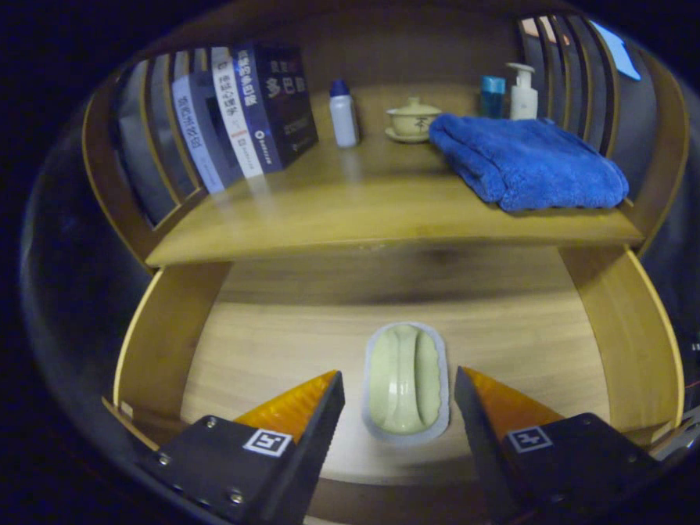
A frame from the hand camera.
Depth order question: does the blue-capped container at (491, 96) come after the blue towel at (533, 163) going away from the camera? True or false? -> true
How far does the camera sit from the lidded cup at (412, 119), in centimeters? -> I'd say 29.6 centimeters.
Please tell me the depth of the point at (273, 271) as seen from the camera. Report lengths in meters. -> I'd estimate 0.361 meters.
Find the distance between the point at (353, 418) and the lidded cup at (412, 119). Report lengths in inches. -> Around 16.3 inches, point to point.
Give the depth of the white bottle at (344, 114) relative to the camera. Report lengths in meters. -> Its depth is about 0.314 meters.
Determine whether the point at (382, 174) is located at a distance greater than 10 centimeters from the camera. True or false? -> true
